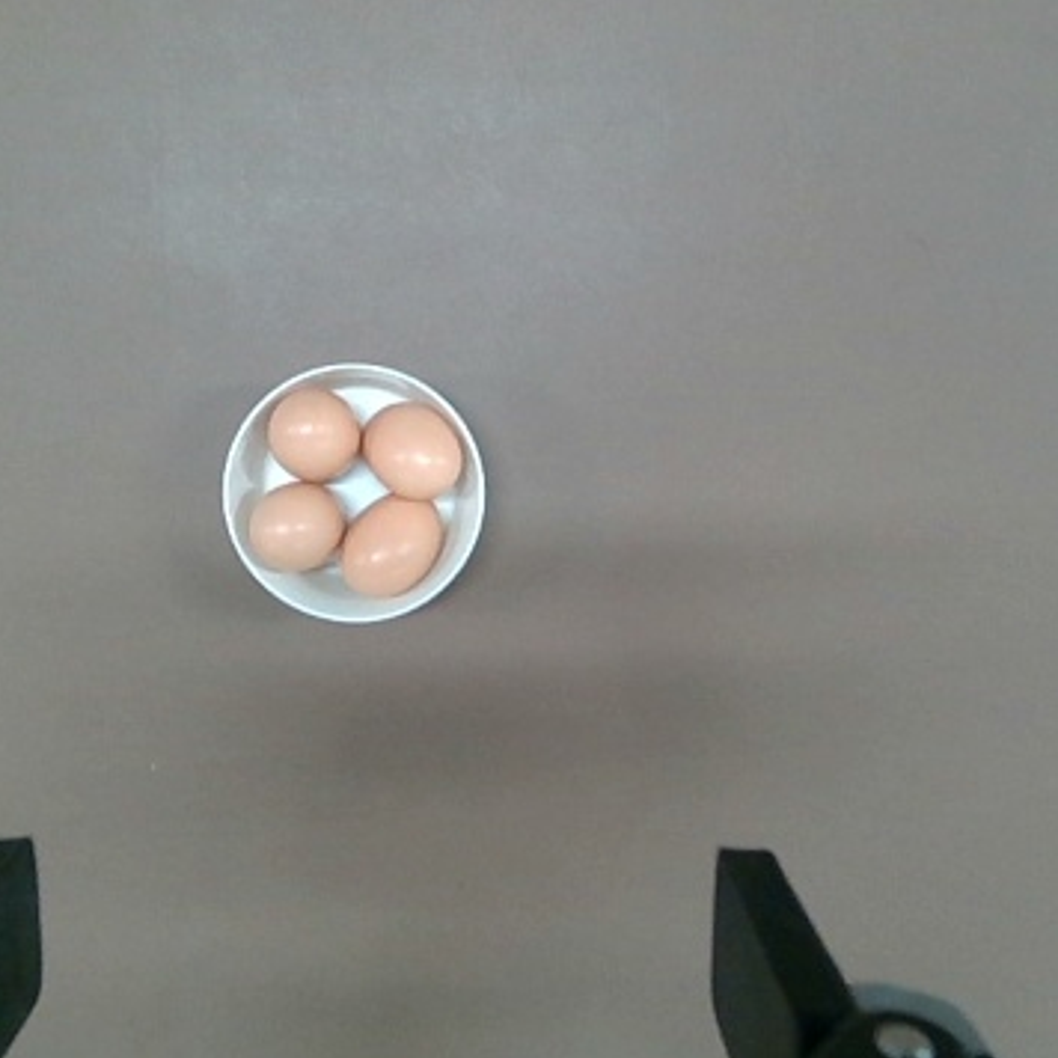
At what distance from the camera does the egg at (390, 545) appear? Use cm. Answer in JSON.
Answer: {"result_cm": 52.0}
Does the egg at (390, 545) measure wider than 10 centimeters across? Answer in JSON.
Answer: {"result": false}
How much is the width of the white bowl? Use cm. Answer in JSON.
Answer: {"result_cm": 11.9}
Estimate depth: the white bowl. Use cm. Answer in JSON.
Answer: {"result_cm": 54.8}
